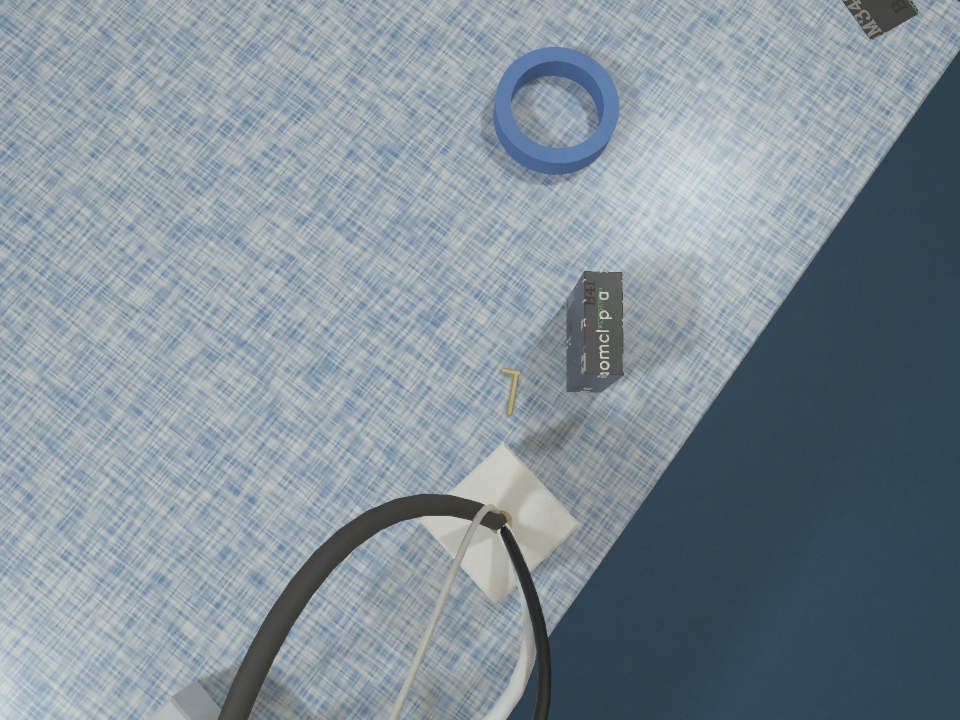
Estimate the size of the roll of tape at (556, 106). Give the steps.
True size ≈ 10.6 cm
Endpoints: (535, 170), (575, 50)
Apparent size = √((575 - 535)² + (170 - 50)²) = 126 px
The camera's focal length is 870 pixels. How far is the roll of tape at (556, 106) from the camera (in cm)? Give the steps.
Distance from the camera = focal length × true size / apparent size = 870 × 10.6 / 126 = 73.2 cm
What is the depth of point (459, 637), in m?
0.65
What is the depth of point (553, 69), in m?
0.72
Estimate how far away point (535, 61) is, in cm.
70.7
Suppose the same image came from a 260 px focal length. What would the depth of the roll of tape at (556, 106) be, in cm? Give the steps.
Distance from the camera = focal length × true size / apparent size = 260 × 10.6 / 126 = 21.9 cm
